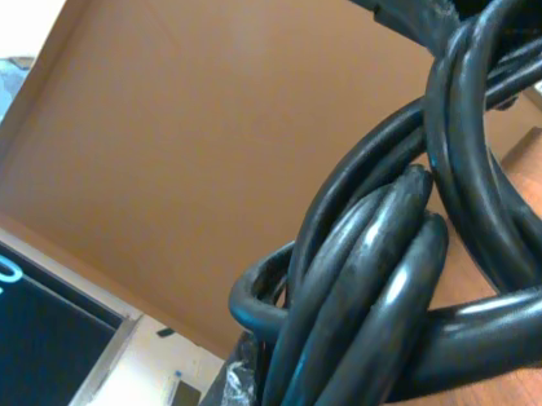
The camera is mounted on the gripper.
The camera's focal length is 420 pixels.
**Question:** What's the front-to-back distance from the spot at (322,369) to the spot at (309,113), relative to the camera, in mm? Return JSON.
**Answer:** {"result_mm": 720}

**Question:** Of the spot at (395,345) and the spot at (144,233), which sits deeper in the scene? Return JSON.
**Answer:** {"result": "spot at (144,233)"}

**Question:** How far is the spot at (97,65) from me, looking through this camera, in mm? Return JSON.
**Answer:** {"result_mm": 775}

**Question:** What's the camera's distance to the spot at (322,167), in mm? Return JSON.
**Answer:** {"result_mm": 818}

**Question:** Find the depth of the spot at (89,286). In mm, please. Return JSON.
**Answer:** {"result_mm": 939}

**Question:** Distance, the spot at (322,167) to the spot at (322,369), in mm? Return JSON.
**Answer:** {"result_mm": 766}

